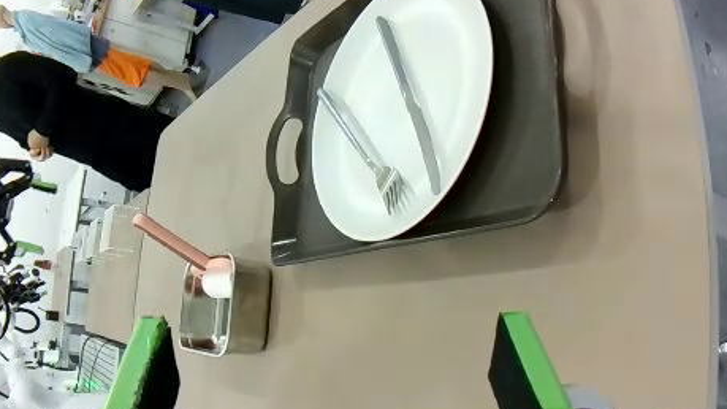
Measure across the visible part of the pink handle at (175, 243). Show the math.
Physical size ~ 10.8 cm
Edge pixels: (135, 217), (207, 264)
Size in the image = sqrt((207 - 135)**2 + (264 - 217)**2) = 86 px
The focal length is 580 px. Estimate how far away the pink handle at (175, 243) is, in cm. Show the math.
Depth = focal length * physical size / size in the image = 580 * 10.8 / 86 = 72.8 cm
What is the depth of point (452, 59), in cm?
47.3
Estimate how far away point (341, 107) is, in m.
0.597
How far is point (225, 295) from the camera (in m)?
0.707
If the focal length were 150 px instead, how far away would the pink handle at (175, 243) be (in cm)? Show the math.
Depth = focal length * physical size / size in the image = 150 * 10.8 / 86 = 18.8 cm
